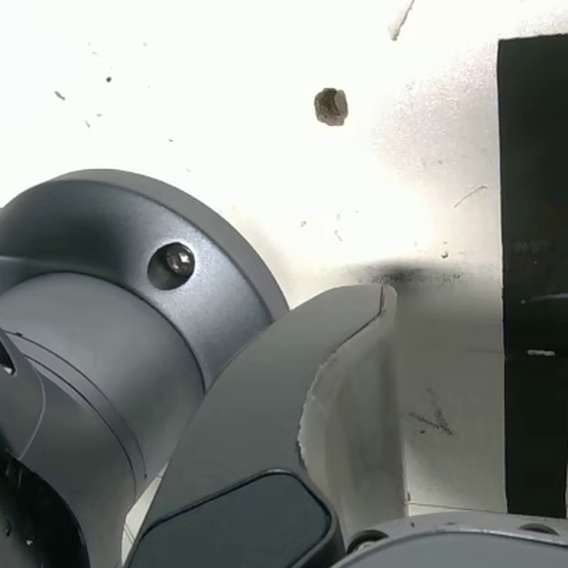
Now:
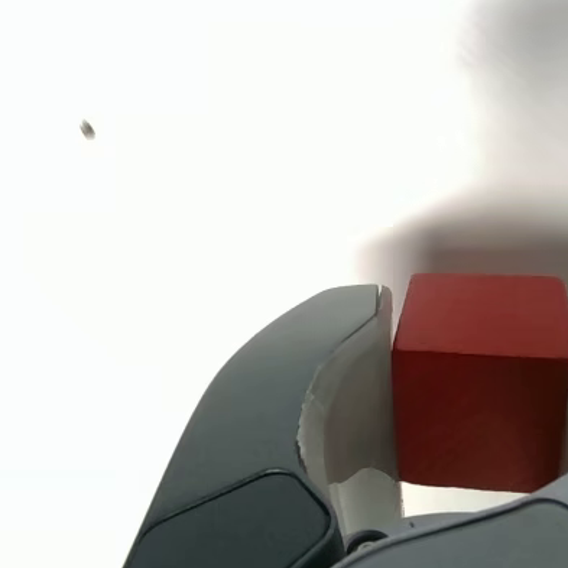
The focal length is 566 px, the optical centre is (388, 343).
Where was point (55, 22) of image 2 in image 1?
out of view
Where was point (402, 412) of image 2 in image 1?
moved
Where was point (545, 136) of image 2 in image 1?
out of view
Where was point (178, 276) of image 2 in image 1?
out of view
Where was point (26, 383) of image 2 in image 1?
out of view
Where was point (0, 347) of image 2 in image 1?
out of view
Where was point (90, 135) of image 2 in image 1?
out of view
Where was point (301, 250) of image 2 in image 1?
out of view
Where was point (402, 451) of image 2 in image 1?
moved
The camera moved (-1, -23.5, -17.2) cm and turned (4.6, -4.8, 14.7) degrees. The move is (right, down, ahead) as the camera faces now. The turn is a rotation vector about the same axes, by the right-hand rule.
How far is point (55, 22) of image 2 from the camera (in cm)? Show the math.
Same point in image 1: out of view, so can't triangulate
Depth ≈ 15.9 cm
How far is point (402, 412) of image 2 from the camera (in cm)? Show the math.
Same point in image 1: it moved, so can't triangulate
Depth ≈ 12.1 cm
